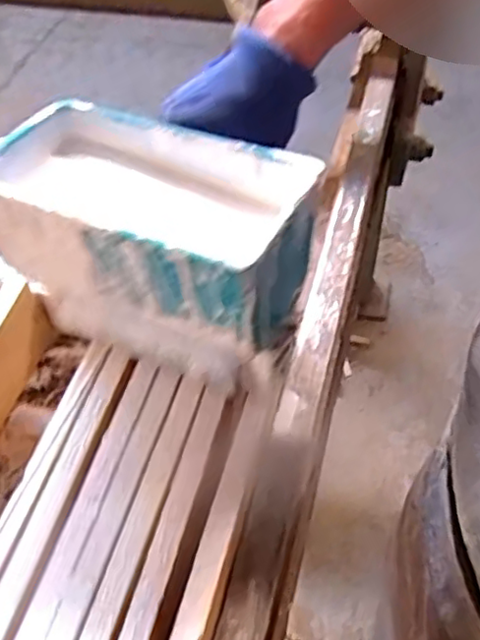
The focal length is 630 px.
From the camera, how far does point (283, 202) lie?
375 millimetres

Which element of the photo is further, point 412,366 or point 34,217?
point 412,366

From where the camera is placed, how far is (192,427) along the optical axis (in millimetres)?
426

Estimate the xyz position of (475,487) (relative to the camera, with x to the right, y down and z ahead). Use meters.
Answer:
(0.143, 0.102, 0.380)

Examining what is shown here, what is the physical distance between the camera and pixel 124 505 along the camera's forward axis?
399 mm

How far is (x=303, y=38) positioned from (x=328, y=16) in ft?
0.067

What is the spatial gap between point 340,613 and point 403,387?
54.4 cm

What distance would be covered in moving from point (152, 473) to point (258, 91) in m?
0.251

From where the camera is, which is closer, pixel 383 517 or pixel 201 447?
pixel 201 447

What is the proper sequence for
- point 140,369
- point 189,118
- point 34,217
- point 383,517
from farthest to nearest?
point 383,517, point 140,369, point 189,118, point 34,217

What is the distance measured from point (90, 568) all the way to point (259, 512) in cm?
12.1

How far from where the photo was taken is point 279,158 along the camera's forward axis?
14.52 inches

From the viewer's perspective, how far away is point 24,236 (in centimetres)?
36.6

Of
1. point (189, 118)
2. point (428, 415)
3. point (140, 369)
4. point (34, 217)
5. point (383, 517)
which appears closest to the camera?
point (34, 217)

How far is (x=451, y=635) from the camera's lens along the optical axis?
1.502 ft

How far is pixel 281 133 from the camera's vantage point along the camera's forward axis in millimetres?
421

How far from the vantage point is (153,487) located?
0.406 m

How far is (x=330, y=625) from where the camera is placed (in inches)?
46.93

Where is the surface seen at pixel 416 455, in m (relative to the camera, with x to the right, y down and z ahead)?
(0.388, 0.299, 1.379)

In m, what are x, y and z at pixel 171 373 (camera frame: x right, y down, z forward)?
(-0.049, 0.038, 0.451)

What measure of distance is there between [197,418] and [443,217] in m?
1.637

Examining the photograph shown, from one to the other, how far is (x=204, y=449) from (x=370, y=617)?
35.37 inches

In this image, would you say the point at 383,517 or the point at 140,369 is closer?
the point at 140,369
